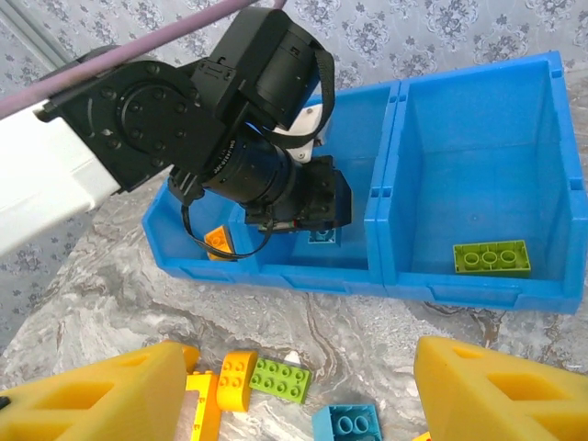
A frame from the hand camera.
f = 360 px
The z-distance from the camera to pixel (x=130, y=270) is 23.1 inches.
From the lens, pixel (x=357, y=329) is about 15.0 inches away.
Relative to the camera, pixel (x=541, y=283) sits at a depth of 11.3 inches.
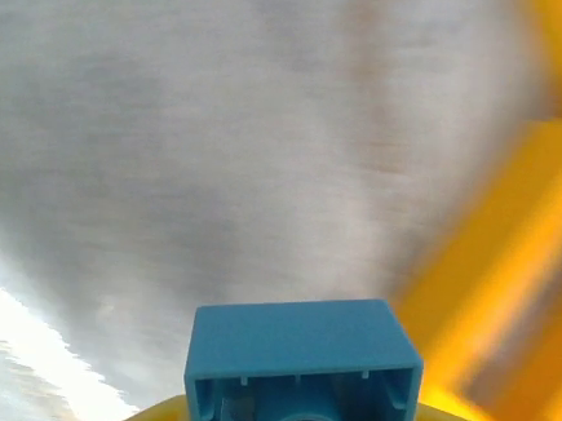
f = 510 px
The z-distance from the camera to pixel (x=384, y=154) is 6.0 inches.
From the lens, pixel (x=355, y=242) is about 6.1 inches away.
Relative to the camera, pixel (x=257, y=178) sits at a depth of 5.5 inches.
